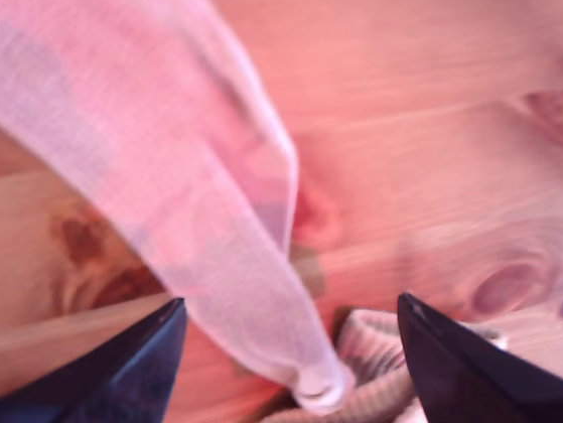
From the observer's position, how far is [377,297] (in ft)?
0.59

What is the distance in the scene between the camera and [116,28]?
0.13 meters

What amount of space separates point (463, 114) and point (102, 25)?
133 millimetres

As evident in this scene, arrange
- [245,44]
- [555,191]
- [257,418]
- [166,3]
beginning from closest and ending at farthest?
[166,3] < [245,44] < [257,418] < [555,191]

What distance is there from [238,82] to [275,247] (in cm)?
5.2

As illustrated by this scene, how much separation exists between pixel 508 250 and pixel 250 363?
0.391ft

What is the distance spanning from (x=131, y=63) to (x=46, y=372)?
100mm

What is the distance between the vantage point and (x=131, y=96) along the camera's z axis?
0.439 feet

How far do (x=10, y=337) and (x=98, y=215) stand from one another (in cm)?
4.6

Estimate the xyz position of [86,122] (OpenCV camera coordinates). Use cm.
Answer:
(-5.6, -2.6, 13.1)

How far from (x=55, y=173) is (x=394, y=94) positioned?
4.69 inches

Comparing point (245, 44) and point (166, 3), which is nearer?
point (166, 3)

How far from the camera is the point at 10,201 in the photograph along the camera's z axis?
0.446 feet

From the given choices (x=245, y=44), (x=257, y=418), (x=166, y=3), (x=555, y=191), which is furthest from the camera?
(x=555, y=191)

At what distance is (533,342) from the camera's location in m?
0.21

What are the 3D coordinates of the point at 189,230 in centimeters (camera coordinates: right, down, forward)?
(-2.9, 0.6, 14.2)

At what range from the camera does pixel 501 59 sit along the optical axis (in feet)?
0.60

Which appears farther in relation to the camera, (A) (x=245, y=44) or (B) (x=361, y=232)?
(B) (x=361, y=232)

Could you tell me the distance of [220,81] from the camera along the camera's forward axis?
139 mm

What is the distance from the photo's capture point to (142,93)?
0.441 feet

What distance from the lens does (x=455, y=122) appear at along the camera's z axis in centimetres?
17.9

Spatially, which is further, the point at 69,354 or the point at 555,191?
the point at 555,191

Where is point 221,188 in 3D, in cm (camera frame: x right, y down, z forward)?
(-1.9, -0.7, 14.0)
